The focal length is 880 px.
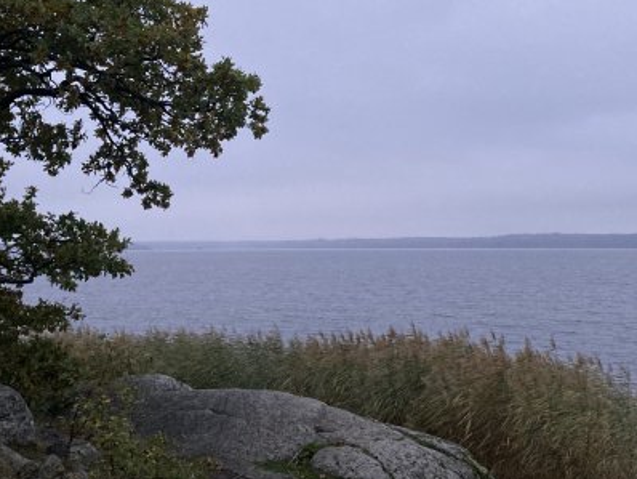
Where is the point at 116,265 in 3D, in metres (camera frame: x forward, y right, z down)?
(12.37, -2.76, 0.34)

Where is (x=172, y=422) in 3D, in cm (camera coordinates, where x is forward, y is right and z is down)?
(1442, -230, 287)

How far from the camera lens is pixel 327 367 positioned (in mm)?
18344

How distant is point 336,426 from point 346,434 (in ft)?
0.87

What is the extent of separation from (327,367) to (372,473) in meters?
5.65

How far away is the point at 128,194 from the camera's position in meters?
13.2

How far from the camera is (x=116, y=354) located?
17.5m

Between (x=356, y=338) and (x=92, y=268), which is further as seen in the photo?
(x=356, y=338)

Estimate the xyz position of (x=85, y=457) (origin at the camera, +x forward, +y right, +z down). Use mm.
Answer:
(11555, -2903, 2717)

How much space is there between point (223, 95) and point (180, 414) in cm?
569

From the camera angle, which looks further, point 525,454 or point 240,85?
point 525,454

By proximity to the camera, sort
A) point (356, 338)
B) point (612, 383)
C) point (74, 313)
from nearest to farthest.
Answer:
point (74, 313), point (612, 383), point (356, 338)

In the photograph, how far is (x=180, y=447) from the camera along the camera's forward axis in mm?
13616

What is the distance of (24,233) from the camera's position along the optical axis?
40.2ft

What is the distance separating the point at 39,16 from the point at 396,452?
25.6 feet

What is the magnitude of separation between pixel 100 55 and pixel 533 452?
9235 millimetres

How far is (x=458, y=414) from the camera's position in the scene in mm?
15573

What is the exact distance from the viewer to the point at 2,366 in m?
13.0

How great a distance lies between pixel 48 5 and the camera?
34.5ft

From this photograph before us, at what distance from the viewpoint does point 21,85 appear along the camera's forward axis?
13.5 m

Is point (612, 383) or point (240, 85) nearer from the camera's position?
point (240, 85)

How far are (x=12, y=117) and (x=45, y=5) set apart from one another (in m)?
3.06

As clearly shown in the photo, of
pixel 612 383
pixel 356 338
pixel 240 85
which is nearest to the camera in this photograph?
pixel 240 85
